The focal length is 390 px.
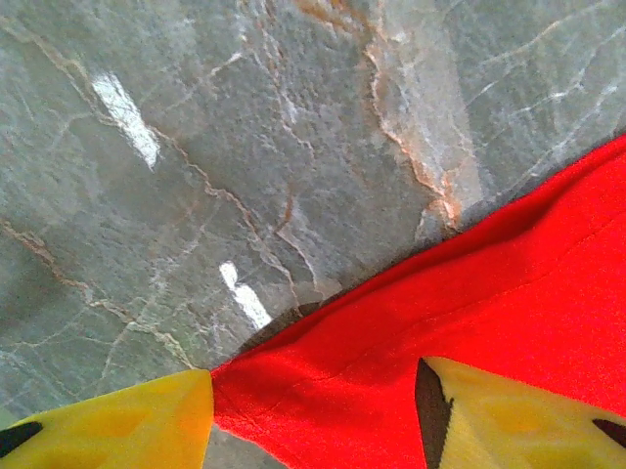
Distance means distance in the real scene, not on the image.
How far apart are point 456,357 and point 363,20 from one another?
0.081 metres

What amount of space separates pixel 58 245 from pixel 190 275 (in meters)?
0.028

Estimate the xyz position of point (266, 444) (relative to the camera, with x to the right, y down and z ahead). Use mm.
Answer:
(-12, 59, 108)

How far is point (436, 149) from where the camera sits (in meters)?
0.078

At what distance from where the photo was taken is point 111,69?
6.7 cm

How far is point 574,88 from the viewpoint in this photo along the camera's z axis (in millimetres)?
74

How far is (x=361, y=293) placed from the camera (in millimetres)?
91

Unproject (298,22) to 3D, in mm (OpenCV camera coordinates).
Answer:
(-2, -37, 66)

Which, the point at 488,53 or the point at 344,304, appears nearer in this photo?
the point at 488,53

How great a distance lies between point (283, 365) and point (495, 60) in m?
0.080

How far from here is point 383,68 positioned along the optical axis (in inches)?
2.76

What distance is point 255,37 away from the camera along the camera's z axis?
0.218 ft

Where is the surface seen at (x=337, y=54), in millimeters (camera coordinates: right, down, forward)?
(5, -32, 68)

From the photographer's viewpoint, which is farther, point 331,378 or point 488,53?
point 331,378

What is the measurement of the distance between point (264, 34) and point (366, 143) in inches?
1.06

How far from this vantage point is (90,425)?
6.4 centimetres

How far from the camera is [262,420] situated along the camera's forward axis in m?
0.100

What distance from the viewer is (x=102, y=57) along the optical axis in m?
0.066

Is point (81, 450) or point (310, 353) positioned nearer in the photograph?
point (81, 450)

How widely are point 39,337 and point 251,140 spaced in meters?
0.071

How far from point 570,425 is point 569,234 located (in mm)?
41
